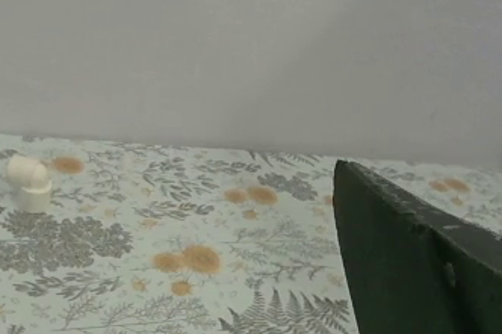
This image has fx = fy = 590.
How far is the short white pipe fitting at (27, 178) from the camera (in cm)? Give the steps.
Actual span ≈ 6.3 cm
Edges: (27, 157), (27, 212)
Span in pixels = 212 − 157 = 55 px
Distance from the camera = focal length × actual span / span in pixels = 590 × 6.3 / 55 = 67.6 cm
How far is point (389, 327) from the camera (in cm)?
11.2
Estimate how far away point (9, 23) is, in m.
0.736
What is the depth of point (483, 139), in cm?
100.3
